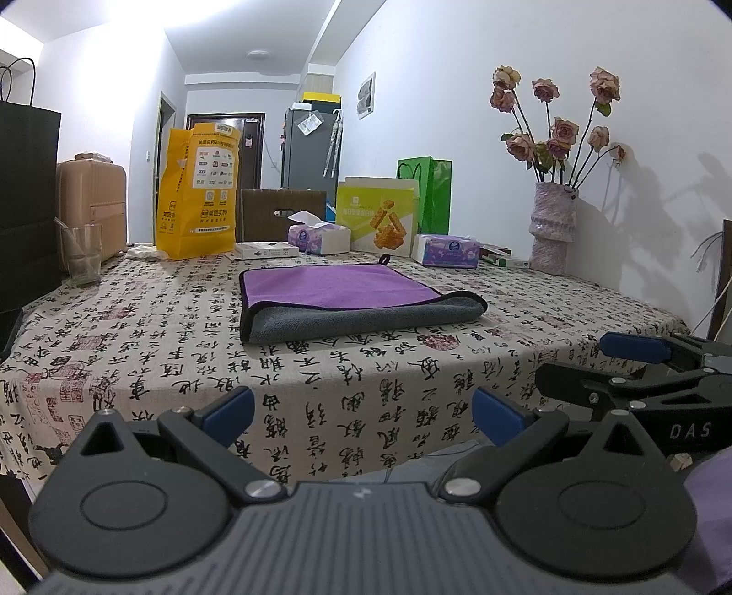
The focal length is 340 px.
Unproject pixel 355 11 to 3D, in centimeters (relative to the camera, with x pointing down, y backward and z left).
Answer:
(-252.2, -212.5, 7.4)

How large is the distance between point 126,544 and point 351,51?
3838mm

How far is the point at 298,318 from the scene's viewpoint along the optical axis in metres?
0.34

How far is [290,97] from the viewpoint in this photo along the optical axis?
4.34 meters

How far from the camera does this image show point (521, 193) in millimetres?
1045

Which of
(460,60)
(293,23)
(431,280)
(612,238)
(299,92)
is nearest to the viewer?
(431,280)

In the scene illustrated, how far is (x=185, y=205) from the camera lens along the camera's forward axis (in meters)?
0.66

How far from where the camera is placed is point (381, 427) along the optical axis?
29.2 centimetres

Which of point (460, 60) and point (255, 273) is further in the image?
point (460, 60)

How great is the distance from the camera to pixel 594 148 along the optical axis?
2.185 feet

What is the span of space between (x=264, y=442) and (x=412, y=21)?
237.1cm

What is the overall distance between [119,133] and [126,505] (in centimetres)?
330.8

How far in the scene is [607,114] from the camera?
1.722 ft

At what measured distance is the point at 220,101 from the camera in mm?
4079

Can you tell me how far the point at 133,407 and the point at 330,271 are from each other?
0.45m

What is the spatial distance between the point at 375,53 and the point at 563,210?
2332 mm

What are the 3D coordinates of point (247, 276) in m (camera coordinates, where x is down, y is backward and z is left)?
(-0.048, -0.551, 0.196)

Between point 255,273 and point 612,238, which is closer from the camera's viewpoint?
point 255,273

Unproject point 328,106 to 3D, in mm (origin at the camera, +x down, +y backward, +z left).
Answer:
(-2081, -3150, 379)

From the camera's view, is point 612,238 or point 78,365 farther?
point 612,238

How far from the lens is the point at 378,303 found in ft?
1.49

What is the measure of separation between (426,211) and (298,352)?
692 mm

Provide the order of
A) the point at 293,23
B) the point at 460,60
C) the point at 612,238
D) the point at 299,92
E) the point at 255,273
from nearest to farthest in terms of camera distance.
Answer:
the point at 255,273
the point at 612,238
the point at 460,60
the point at 293,23
the point at 299,92
